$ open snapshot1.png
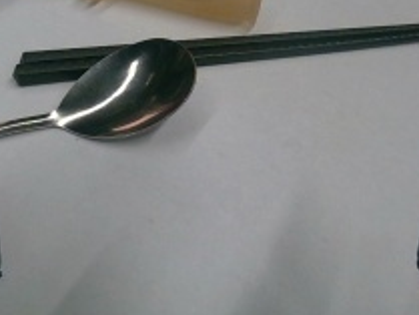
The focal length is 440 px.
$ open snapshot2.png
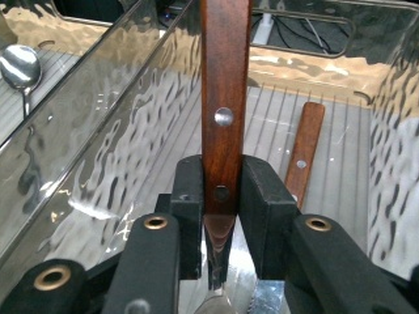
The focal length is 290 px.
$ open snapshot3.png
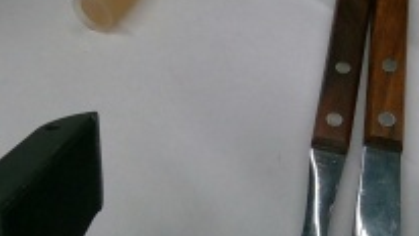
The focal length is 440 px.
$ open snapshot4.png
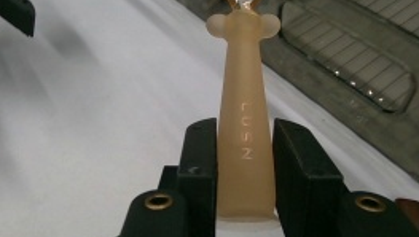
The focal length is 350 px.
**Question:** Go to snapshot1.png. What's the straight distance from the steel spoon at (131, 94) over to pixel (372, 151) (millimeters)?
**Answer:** About 95 mm.

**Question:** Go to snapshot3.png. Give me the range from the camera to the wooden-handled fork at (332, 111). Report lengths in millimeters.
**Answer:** The wooden-handled fork at (332, 111) sits about 159 mm away.

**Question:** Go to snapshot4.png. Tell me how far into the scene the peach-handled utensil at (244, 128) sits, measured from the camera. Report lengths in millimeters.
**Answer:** It's roughly 88 mm from the lens.

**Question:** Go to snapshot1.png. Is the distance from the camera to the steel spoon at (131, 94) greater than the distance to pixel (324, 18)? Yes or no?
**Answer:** No

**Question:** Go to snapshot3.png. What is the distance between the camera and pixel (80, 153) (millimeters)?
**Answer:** Approximately 86 mm.

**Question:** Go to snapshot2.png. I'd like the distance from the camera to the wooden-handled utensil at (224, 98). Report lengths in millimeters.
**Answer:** Maybe 84 mm.

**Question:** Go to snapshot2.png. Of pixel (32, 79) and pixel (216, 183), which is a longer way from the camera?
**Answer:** Pixel (32, 79) lies farther out.

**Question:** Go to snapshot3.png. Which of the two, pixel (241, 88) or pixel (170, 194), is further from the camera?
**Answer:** Probably pixel (241, 88).

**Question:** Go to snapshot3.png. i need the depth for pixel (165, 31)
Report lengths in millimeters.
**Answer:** 208 mm from the camera.

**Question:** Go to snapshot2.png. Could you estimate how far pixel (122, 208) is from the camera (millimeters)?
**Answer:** The depth is 178 mm.

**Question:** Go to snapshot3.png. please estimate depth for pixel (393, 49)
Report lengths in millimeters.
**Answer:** 175 mm from the camera.

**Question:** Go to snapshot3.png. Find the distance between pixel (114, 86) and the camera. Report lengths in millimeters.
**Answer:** About 188 mm from the camera.

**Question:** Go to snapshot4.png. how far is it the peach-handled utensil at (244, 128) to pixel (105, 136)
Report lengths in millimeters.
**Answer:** I get 153 mm.

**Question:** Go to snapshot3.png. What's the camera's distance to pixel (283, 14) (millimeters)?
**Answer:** Its depth is about 208 mm.

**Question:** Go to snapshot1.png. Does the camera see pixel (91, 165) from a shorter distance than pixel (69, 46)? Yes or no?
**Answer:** Yes

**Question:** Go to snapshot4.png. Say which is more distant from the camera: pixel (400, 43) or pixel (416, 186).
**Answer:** Probably pixel (416, 186).

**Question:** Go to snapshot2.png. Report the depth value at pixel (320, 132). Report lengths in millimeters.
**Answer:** 219 mm from the camera.

